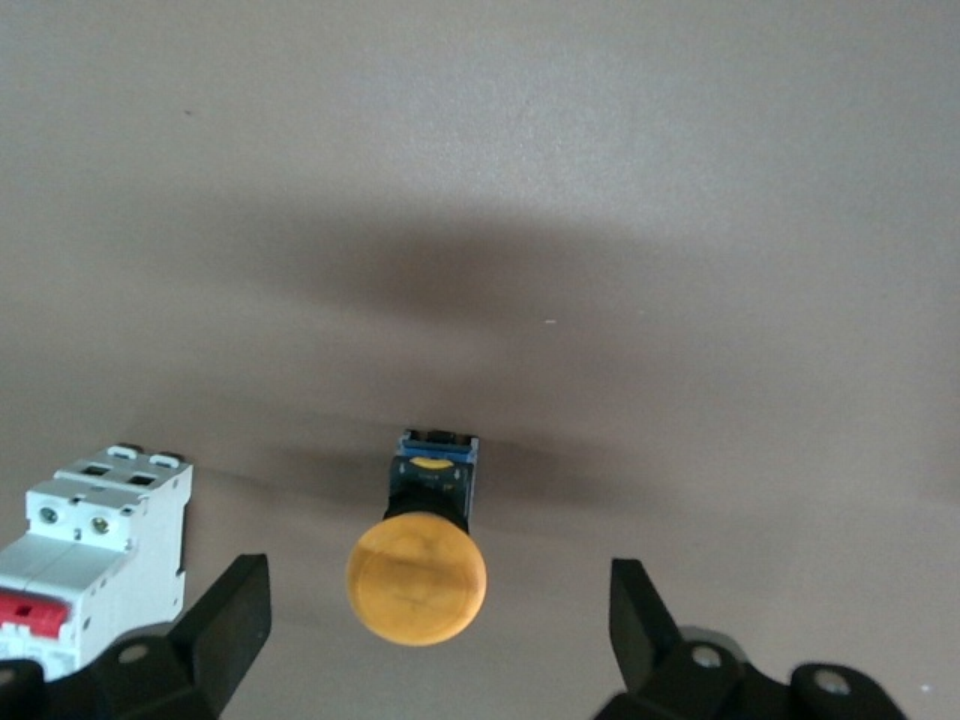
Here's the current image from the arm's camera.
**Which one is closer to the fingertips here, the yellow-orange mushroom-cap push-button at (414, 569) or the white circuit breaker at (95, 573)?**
The yellow-orange mushroom-cap push-button.

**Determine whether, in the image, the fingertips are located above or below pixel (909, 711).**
Above.

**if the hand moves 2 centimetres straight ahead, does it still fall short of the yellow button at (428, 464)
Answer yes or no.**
Yes.

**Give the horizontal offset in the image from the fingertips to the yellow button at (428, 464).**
Left by 0.8 centimetres.

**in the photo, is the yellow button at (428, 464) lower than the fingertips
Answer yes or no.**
No.

